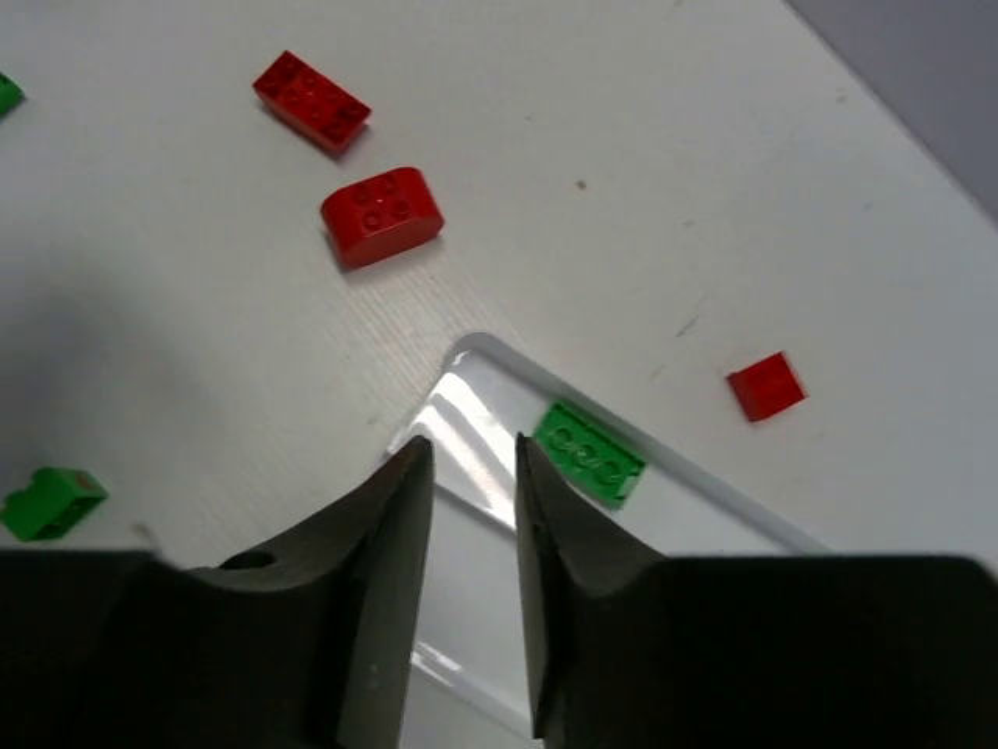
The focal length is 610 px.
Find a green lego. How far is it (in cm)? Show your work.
Position in the image: (590, 459)
Opposite edges: (542, 420), (632, 488)
Apparent span = √((632 − 542)² + (488 − 420)²) = 113 px
True span ≈ 6.3 cm
Depth = focal length × true span ÷ apparent span = 610 × 6.3 ÷ 113 = 34.0 cm
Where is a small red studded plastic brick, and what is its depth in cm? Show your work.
Position in the image: (379, 217)
Opposite edges: (333, 235), (430, 197)
Apparent span = √((430 − 333)² + (235 − 197)²) = 104 px
True span ≈ 5.7 cm
Depth = focal length × true span ÷ apparent span = 610 × 5.7 ÷ 104 = 33.4 cm
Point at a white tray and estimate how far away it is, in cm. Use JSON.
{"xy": [490, 394], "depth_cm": 35.3}
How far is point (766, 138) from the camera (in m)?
0.411
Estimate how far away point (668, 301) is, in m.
0.380
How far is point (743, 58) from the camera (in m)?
0.420
